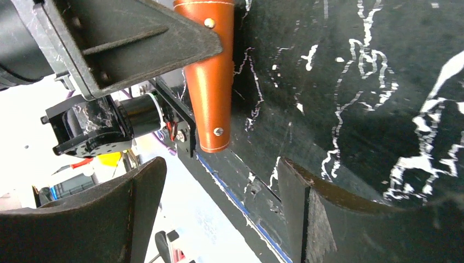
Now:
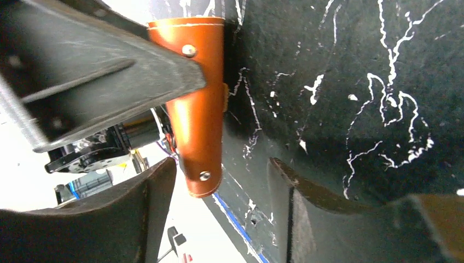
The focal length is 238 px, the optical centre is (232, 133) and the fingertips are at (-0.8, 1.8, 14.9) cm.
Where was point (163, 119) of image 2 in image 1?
[164, 108]
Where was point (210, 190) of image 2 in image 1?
[222, 146]
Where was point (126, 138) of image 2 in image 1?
[129, 125]
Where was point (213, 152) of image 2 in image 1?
[225, 113]
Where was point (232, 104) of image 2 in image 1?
[237, 82]
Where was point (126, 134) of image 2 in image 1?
[129, 121]
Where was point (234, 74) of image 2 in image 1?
[240, 54]
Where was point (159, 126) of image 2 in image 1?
[160, 115]
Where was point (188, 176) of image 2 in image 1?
[203, 132]
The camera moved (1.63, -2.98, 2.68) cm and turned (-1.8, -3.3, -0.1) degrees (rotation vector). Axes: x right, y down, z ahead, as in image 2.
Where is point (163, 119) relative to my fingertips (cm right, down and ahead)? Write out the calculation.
Match in image 1: (164, 108)
Lens distortion: small
Without the rotation = (164, 108) rotated by (1.8, 3.3, 0.1) degrees = (178, 101)
Parallax in y = 101 - 119 = -18 px
Pixels from centre = 101 - 133 = -32 px
Depth = (focal length * move down - pixels from centre * move ahead) / parallax = (238 * (-2.98) - (-32) * 2.68) / (-18) = (-709.24 - (-85.76)) / (-18) = -623.48 / (-18) = 34.6 cm
Right of the camera ≈ -10.1 cm
Down from the camera ≈ -2.2 cm
From the fingertips = (right, down, depth) - fingertips = (-10.1, -2.2, 34.6) - (-0.8, 1.8, 14.9) = (-9.3, -4.0, 19.7) cm
Between the fingers? no
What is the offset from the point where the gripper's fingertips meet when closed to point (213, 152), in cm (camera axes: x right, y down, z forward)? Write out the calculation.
Match in image 1: (225, 113)
Lens distortion: small
Without the rotation = (225, 113) rotated by (1.8, 3.3, 0.1) degrees = (239, 105)
Parallax in y = 105 - 152 = -47 px
Pixels from centre = 105 - 133 = -28 px
Depth = (focal length * move down - pixels from centre * move ahead) / parallax = (238 * (-2.98) - (-28) * 2.68) / (-47) = (-709.24 - (-75.04)) / (-47) = -634.2 / (-47) = 13.5 cm
Right of the camera = (x - centre x) * depth / focal length = (213 - 232) * 13.5 / 238 = -1.1 cm
Down from the camera = (y - centre y) * depth / focal length = (152 - 133) * 13.5 / 238 = 1.1 cm
From the fingertips = (right, down, depth) - fingertips = (-1.1, 1.1, 13.5) - (-0.8, 1.8, 14.9) = (-0.3, -0.7, -1.4) cm
Between the fingers? maybe
